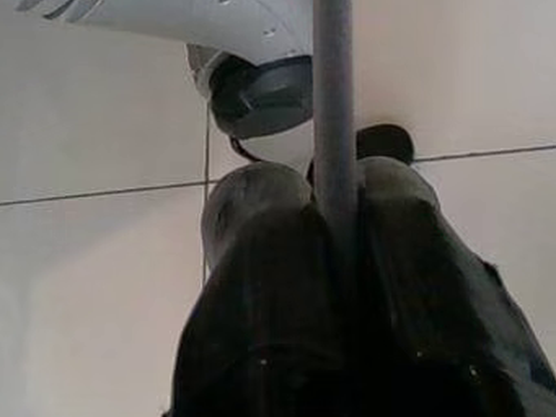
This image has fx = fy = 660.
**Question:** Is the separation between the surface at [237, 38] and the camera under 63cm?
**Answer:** Yes.

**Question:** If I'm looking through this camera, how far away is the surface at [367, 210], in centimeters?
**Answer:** About 7cm.

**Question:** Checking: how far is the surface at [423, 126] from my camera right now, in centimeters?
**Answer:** About 65cm.

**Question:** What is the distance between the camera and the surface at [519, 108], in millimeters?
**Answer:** About 632mm.

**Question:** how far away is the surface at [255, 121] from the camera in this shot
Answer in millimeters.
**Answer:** About 441mm.

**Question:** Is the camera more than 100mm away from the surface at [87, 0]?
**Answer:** Yes.

